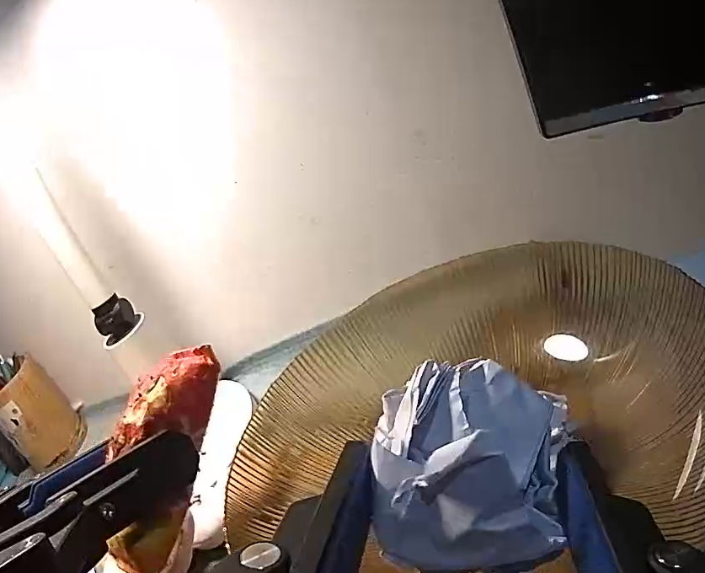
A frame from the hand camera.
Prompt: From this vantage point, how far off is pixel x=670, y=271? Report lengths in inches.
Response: 9.3

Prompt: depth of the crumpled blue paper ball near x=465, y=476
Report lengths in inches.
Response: 4.0

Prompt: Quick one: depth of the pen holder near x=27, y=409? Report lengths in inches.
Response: 19.8

